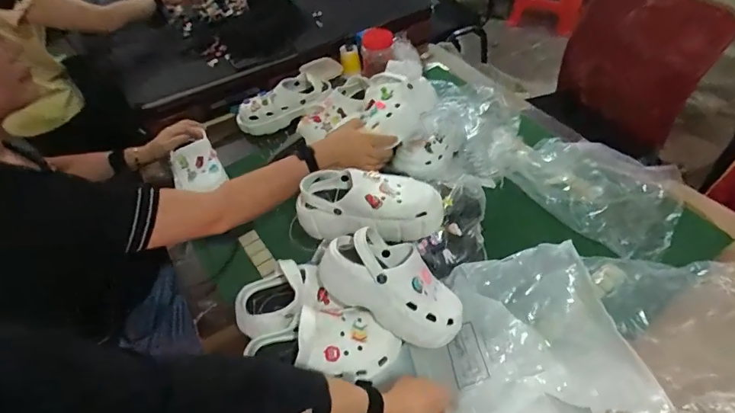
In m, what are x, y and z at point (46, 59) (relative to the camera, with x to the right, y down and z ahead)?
(-0.802, -0.368, 1.054)

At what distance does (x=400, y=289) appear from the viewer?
62.7 centimetres

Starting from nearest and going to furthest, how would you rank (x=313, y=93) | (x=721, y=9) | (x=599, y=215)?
(x=599, y=215) < (x=313, y=93) < (x=721, y=9)

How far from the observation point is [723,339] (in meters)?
0.679

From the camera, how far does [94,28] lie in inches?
38.65

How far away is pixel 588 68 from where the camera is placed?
1.469 meters

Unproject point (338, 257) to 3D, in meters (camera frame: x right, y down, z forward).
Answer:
(-0.044, 0.077, 0.630)

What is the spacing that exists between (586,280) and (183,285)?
2.348 ft

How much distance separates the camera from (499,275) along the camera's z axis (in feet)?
2.364

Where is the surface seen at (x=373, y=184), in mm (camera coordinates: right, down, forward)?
(11, -38, 710)

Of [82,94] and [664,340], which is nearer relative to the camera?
[664,340]

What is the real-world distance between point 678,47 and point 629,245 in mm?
889

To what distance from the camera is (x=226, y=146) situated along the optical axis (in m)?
1.069

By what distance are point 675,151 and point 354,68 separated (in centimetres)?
140.7

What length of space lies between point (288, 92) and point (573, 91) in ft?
3.429

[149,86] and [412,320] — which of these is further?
[149,86]

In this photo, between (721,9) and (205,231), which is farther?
(721,9)

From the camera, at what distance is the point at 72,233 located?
0.718 metres

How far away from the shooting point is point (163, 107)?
3.750 ft

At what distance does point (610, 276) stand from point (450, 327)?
1.060 feet

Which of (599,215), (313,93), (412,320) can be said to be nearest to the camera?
(412,320)

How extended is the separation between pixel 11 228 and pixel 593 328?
93.0 centimetres

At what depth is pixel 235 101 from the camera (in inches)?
44.68
